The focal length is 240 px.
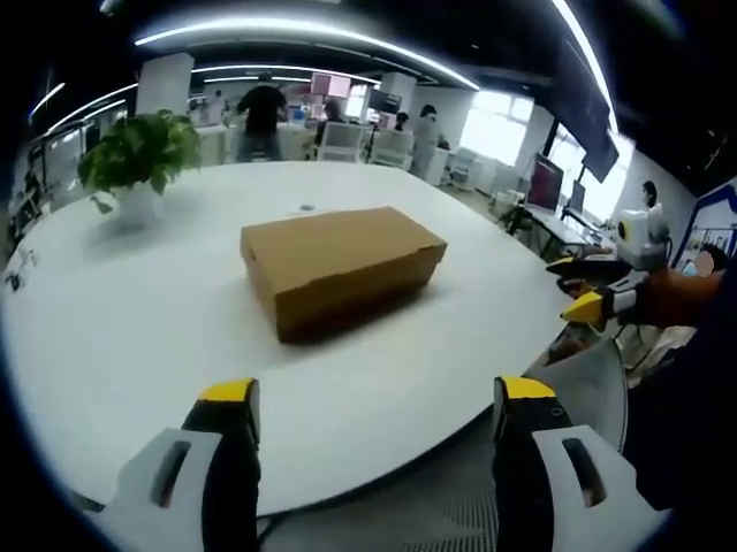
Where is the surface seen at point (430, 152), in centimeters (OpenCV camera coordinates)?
(87.2, -202.4, 361.1)

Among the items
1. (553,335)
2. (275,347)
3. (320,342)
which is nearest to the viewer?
(275,347)

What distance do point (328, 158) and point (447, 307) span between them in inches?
102.15

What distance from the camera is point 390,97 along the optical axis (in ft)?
10.379

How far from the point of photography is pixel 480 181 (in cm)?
478.9

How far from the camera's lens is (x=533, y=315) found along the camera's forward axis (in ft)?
1.492

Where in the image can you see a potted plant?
(136,156)

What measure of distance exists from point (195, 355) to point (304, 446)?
17.7 centimetres

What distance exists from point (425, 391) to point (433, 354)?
6.4 cm

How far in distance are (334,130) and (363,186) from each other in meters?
1.951

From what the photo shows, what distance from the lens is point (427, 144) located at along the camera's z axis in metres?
3.487

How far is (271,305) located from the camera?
25.8cm

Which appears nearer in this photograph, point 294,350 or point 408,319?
point 294,350

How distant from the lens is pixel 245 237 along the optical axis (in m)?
0.297

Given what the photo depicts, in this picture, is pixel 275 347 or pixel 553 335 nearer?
pixel 275 347

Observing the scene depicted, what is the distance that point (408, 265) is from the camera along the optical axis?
36.3 centimetres

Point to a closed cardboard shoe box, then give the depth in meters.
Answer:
(341, 267), 0.289 meters

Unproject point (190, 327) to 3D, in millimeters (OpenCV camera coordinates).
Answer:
(-261, 74, 260)

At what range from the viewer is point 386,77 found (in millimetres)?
4884
